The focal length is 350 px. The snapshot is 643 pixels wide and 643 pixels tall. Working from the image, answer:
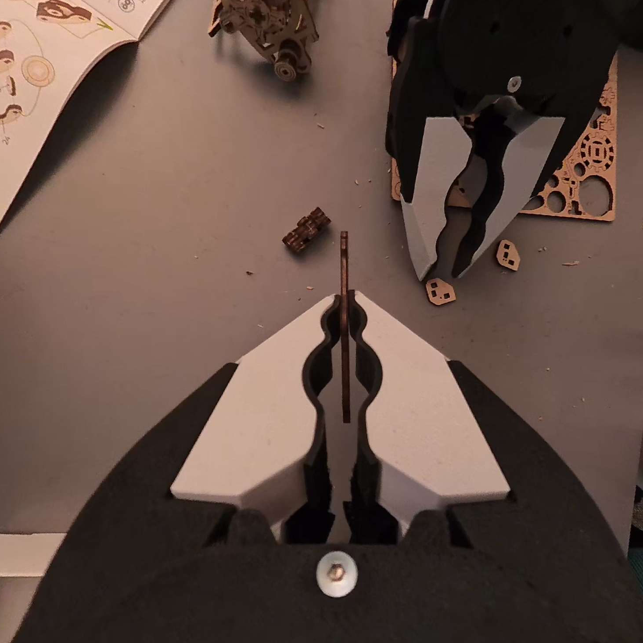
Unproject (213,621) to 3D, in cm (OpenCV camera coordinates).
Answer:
(-1.4, 3.9, 4.6)

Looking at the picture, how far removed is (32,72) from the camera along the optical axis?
200mm

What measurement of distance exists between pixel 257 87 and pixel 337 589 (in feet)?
0.848

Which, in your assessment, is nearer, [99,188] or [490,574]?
[490,574]

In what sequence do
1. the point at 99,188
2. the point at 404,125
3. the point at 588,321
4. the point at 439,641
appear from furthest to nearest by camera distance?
the point at 588,321
the point at 99,188
the point at 404,125
the point at 439,641

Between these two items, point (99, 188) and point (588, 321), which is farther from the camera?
point (588, 321)

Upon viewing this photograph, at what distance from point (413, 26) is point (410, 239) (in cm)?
9.8

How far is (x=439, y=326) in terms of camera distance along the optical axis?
0.239 metres

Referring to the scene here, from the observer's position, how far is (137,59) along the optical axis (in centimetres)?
21.9

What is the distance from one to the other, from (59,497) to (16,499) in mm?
20

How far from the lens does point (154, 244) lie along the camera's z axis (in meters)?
0.218

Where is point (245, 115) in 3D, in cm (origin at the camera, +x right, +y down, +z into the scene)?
(-4.5, -12.7, 22.6)

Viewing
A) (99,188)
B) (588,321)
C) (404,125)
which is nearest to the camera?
(404,125)

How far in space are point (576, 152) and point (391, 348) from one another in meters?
0.263

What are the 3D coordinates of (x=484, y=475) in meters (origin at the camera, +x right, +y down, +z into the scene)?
(0.031, 0.029, 0.064)

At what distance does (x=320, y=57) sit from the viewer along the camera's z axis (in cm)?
23.2

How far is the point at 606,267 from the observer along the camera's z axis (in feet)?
0.841

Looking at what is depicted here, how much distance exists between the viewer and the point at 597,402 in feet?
0.831

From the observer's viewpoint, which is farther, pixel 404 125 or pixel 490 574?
pixel 404 125

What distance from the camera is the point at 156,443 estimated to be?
0.077 meters

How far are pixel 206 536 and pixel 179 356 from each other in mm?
172

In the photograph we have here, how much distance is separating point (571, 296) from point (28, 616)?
0.311 metres

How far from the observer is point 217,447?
75mm
